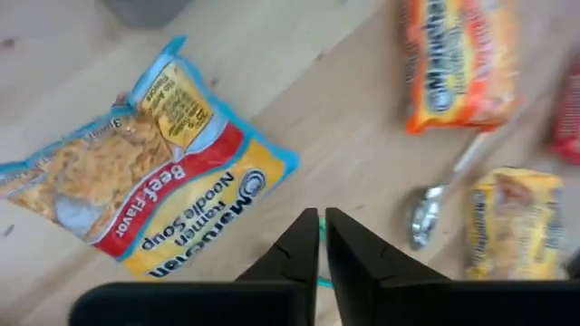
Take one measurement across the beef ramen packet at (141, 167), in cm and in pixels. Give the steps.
Actual span: about 9.5 cm
Edge pixels: (100, 117), (206, 244)
Span in the image = sqrt((206 - 100)^2 + (244 - 117)^2) = 165 px
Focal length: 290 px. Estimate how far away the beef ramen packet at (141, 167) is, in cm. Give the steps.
Depth = focal length * actual span / span in the image = 290 * 9.5 / 165 = 16.7 cm
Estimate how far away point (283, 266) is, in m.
0.064
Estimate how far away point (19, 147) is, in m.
0.175
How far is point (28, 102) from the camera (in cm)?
17.4
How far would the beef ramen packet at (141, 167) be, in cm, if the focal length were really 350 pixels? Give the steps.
Depth = focal length * actual span / span in the image = 350 * 9.5 / 165 = 20.2 cm
